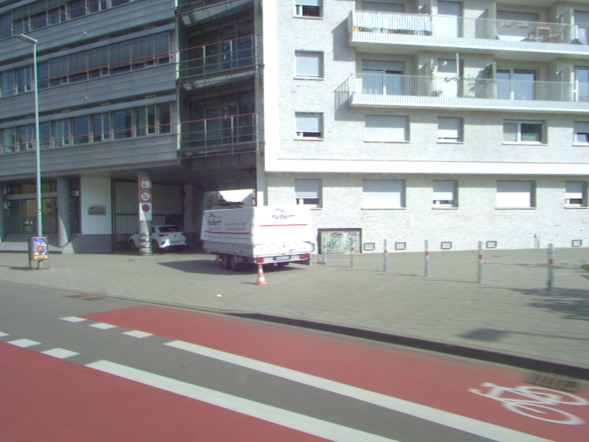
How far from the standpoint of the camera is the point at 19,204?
28625 mm

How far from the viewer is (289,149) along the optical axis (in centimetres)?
1904

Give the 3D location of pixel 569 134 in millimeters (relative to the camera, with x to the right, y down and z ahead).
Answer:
(14230, -4302, 20751)

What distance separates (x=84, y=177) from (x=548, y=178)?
2600 centimetres

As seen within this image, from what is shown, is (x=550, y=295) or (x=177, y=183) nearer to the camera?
(x=550, y=295)

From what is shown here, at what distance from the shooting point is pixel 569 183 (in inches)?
847

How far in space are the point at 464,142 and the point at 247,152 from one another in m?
10.8

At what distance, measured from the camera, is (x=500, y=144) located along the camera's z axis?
66.6 ft

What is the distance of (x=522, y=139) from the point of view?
20.8 m

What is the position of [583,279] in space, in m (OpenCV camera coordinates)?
(7.69, 1.49, 10.57)

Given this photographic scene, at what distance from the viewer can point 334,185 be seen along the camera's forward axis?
64.9 feet

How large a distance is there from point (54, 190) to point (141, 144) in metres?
8.23

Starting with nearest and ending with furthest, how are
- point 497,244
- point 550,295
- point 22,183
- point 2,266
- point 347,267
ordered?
point 550,295
point 347,267
point 2,266
point 497,244
point 22,183

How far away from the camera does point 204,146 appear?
844 inches

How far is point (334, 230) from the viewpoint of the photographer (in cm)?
2002

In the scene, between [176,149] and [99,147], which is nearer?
[176,149]

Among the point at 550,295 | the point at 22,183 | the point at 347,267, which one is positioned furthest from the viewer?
the point at 22,183

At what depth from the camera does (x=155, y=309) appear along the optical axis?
8044 millimetres

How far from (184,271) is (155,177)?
514 inches

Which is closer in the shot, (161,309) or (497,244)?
(161,309)

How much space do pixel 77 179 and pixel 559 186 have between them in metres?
27.0

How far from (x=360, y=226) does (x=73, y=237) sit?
16566 mm

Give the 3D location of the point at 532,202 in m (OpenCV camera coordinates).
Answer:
(12.61, -0.96, 21.23)
